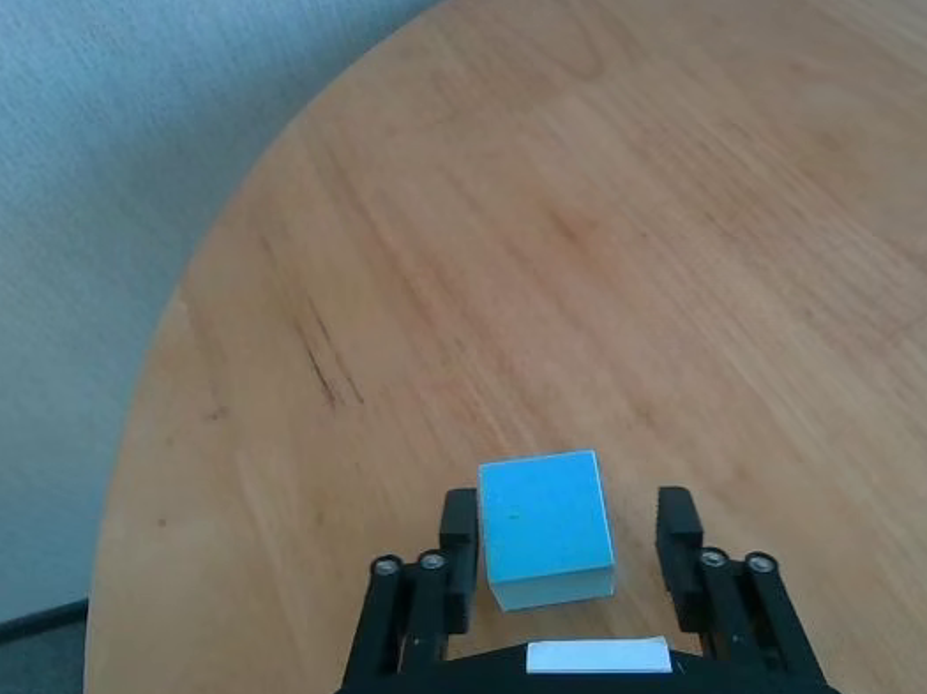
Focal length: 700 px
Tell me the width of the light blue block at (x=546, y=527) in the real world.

For the light blue block at (x=546, y=527), the width is 0.031 m.

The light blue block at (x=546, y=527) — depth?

The light blue block at (x=546, y=527) is at a depth of 0.167 m.

